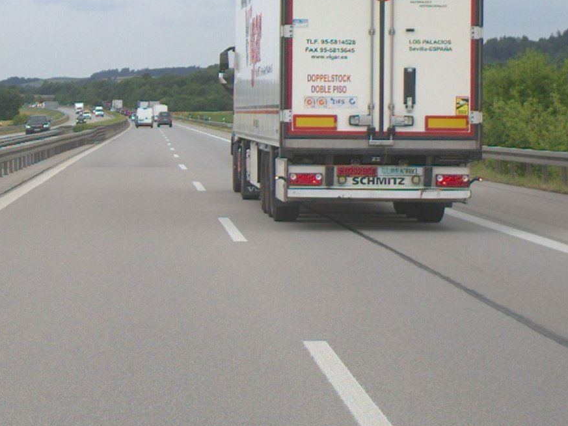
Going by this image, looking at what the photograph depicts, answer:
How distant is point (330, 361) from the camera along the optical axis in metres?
13.5

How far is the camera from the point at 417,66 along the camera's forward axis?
90.3 ft

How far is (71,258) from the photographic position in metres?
22.6

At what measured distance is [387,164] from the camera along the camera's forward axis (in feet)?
91.1

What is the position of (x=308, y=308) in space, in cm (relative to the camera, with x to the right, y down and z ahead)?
(19, 73, 1721)

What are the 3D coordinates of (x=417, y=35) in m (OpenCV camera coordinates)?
(1.64, -2.17, 27.47)

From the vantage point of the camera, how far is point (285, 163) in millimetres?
33714

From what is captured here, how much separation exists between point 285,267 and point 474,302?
4.18 meters

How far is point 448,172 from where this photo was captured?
2785 cm

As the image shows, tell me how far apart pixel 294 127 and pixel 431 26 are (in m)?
3.08

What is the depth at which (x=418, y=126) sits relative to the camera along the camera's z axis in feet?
89.5

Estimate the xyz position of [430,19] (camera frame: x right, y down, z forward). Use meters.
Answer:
(1.80, -2.37, 27.49)

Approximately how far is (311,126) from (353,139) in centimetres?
64

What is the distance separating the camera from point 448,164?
27.9m

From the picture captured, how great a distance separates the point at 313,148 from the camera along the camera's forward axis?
89.8 feet
